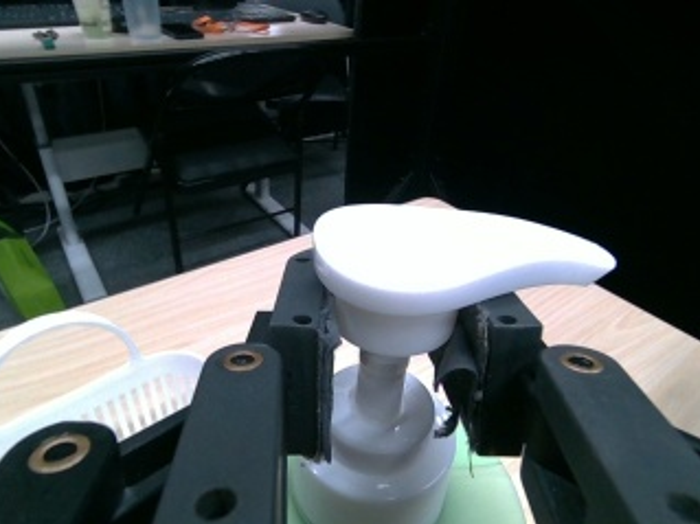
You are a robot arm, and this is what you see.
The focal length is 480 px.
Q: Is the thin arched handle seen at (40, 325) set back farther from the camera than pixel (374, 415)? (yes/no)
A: yes
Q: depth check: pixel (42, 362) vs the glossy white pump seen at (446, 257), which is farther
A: Looks like pixel (42, 362).
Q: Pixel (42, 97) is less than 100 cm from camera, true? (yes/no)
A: no
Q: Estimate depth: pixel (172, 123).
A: Estimated at 124.3 cm.
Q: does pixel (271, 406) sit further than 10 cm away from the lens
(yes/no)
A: no
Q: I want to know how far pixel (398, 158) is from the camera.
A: It's roughly 163.5 cm from the lens.
